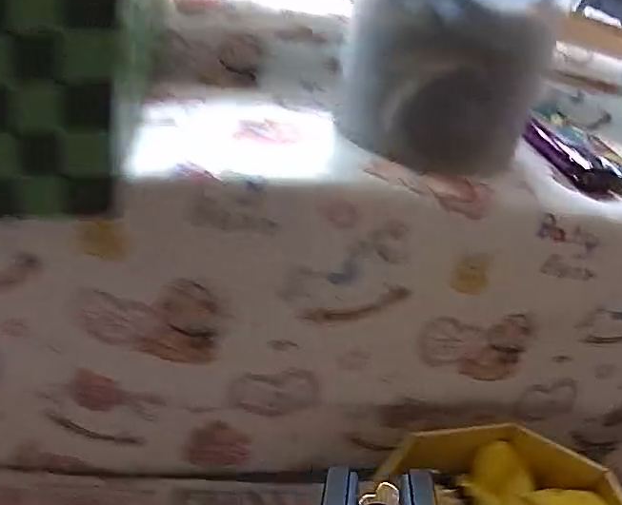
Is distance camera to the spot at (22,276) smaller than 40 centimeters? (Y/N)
Y

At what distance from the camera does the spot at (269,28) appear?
around 26.5 centimeters

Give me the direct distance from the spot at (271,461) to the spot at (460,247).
around 13.3 centimeters

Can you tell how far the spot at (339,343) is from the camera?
around 22.4 centimeters

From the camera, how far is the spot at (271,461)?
around 25.8 centimeters

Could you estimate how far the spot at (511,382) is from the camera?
around 25.3 centimeters

